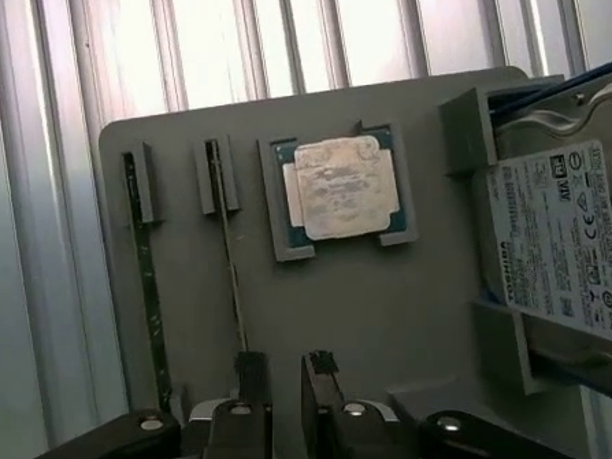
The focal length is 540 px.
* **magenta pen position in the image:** no magenta pen in view
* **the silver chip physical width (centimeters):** 4.4
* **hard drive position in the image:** (575, 237)
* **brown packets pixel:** brown packets not visible
